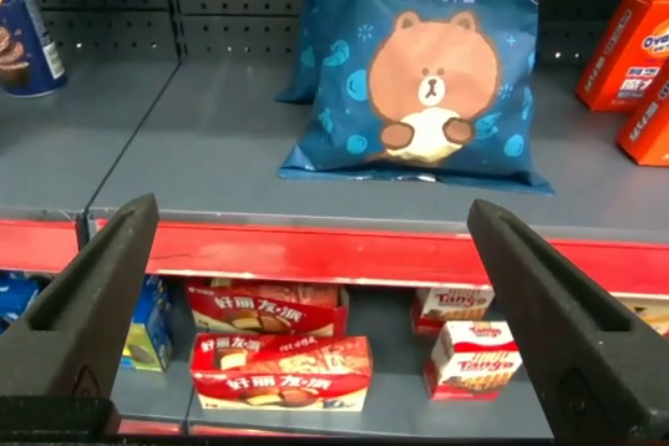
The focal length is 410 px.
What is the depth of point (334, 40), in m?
0.29
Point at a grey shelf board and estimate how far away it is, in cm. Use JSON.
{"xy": [218, 135], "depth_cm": 38.2}
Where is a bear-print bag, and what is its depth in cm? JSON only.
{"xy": [422, 101], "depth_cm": 27.3}
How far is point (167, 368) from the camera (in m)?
0.60
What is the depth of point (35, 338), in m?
0.07
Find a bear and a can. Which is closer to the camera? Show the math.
Bear: pixel (434, 67), depth ≈ 26.6 cm
Can: pixel (5, 18), depth ≈ 39.7 cm
Comparison: 26.6 < 39.7
Closer to the camera: bear
